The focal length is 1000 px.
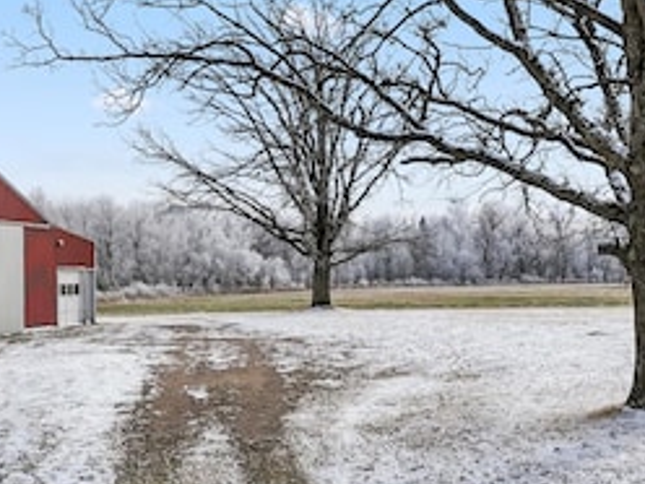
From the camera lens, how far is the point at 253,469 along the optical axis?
33.7 ft

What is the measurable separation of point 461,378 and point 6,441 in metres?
7.66

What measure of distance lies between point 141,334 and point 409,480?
1772 cm

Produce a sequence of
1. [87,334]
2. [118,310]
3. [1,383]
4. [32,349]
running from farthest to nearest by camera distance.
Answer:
[118,310], [87,334], [32,349], [1,383]

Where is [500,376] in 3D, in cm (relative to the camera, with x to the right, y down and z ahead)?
(291, 221, 1633)

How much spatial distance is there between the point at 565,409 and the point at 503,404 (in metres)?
0.97

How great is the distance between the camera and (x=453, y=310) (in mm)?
37458

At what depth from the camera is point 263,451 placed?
36.6ft

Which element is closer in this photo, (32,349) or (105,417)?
(105,417)

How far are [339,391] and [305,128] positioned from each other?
905 inches

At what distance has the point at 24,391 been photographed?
15124mm

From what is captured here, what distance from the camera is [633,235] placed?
491 inches

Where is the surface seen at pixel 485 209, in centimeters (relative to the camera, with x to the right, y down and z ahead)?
(238, -46, 1481)

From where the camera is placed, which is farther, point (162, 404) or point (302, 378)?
point (302, 378)

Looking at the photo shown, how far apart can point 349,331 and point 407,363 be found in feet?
23.8

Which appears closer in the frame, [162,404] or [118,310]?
[162,404]

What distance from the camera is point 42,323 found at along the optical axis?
29648mm

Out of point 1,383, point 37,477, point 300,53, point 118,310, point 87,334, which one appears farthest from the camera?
point 118,310

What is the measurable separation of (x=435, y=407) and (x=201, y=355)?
8.19 m

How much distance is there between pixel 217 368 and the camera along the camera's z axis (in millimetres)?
18479

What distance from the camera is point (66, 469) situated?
33.5 ft

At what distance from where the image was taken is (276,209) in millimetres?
39819

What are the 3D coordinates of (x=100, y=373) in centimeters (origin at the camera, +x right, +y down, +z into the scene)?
(-390, 231, 1726)
